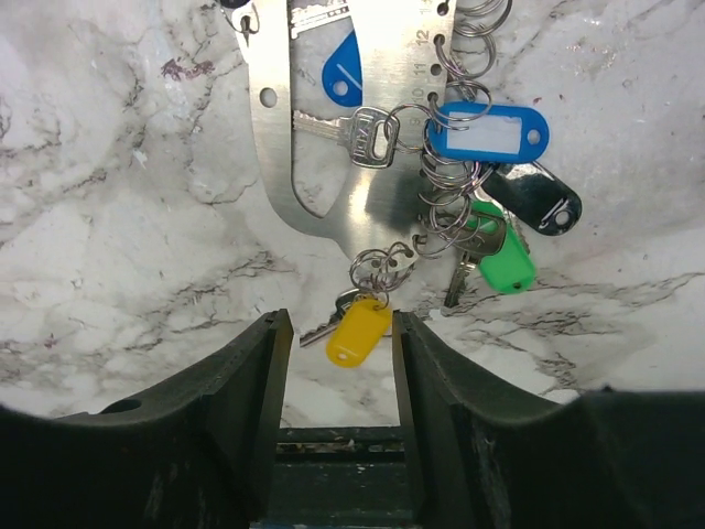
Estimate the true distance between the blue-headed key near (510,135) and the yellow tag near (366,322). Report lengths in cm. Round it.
11 cm
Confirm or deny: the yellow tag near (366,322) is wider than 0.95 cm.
yes
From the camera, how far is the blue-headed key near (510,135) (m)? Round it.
0.17 m
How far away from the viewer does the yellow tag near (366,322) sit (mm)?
223 mm
